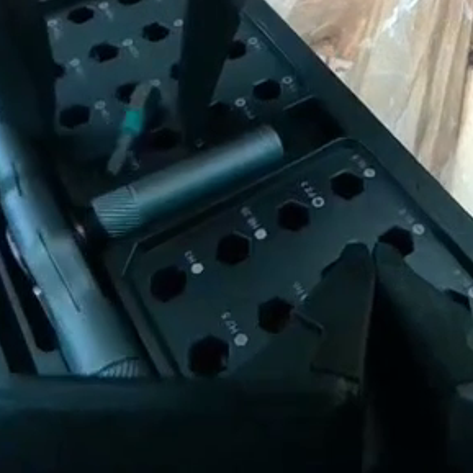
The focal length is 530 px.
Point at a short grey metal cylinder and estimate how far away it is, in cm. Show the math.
Location: (190, 179)
Endpoints: (97, 221), (283, 142)
Apparent size = sqrt((283 - 97)**2 + (221 - 142)**2) = 202 px
Actual size ~ 4.4 cm
Depth = focal length * actual size / apparent size = 530 * 4.4 / 202 = 11.5 cm
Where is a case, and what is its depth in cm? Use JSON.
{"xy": [279, 239], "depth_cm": 11.4}
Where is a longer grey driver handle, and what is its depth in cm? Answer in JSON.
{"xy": [33, 234], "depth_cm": 10.9}
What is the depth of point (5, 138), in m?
0.121
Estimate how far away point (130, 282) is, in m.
0.108
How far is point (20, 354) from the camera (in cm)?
10.3
